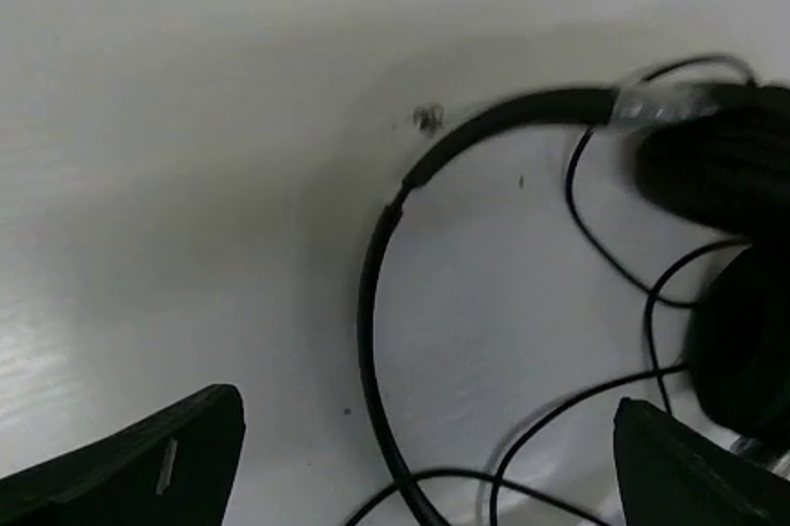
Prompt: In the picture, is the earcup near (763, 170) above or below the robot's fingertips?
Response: Above.

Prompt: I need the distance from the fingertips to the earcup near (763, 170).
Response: Around 126 mm.

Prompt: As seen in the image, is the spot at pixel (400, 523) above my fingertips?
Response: No.

